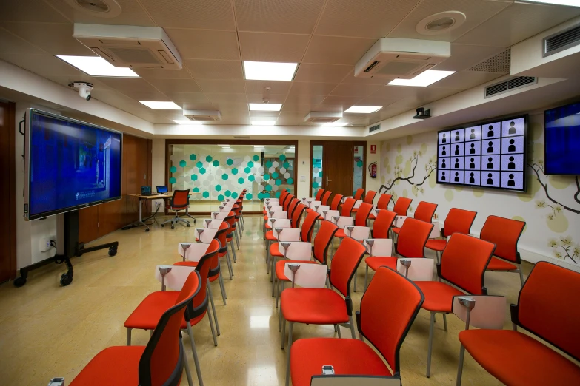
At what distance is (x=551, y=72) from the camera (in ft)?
8.93

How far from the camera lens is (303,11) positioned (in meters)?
2.20

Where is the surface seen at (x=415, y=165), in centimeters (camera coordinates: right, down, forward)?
(346, -76, 725)

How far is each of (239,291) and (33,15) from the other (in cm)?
335

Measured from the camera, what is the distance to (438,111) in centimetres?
497

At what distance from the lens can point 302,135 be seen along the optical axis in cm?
810

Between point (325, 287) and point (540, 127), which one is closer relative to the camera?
point (325, 287)

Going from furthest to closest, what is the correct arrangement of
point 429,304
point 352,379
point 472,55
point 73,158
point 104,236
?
point 104,236 → point 73,158 → point 472,55 → point 429,304 → point 352,379

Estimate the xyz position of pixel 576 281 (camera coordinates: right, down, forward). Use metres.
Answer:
(1.59, 0.49, 1.46)

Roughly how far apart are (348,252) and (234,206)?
3225 mm

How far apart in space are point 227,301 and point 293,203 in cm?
237

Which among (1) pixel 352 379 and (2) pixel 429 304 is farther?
(2) pixel 429 304

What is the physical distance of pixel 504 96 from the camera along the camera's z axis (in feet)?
11.9

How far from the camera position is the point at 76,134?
374 centimetres

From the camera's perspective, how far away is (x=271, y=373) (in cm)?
198

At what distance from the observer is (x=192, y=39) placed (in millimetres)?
2670

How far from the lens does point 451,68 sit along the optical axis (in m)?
3.37

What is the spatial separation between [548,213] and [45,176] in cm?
707

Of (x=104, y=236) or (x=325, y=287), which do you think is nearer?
(x=325, y=287)

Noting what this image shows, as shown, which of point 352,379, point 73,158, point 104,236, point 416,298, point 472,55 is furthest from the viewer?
point 104,236

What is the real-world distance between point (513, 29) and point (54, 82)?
228 inches

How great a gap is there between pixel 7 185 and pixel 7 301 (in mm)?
1598

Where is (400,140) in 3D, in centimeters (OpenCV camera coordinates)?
(336, -161, 802)
